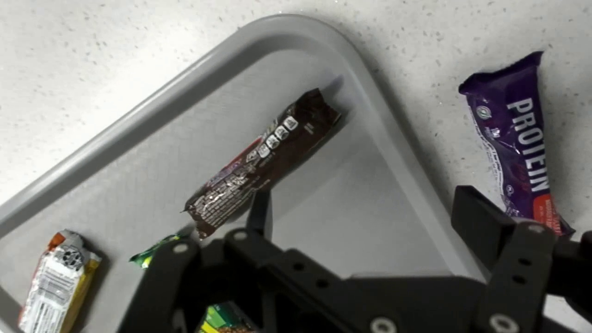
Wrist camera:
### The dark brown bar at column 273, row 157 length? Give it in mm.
about 132 millimeters

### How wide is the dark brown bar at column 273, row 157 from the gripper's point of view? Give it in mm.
about 34 millimeters

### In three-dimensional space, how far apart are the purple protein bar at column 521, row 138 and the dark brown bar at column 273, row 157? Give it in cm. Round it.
about 15 centimeters

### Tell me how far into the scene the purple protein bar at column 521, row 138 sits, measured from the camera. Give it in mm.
about 208 millimeters

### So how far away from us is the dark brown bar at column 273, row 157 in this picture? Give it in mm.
about 220 millimeters

